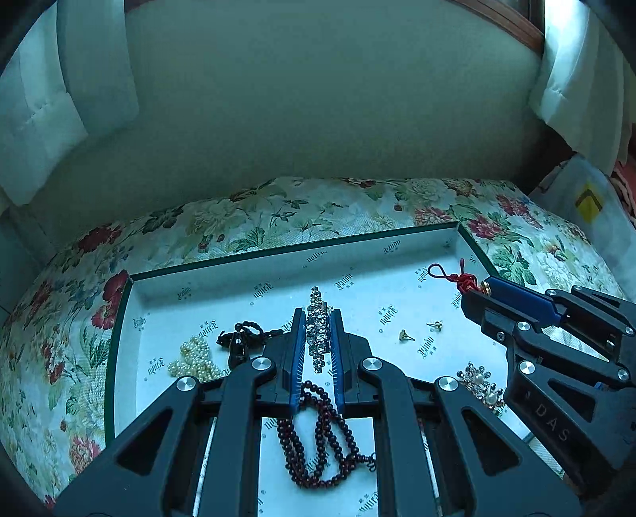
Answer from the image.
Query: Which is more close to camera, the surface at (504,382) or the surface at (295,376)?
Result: The surface at (295,376).
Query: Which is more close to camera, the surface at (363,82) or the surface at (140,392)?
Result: The surface at (140,392).
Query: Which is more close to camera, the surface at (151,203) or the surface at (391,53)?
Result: The surface at (391,53).
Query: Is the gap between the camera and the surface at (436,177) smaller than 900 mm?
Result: Yes.
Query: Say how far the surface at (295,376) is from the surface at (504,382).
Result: Approx. 189 mm.
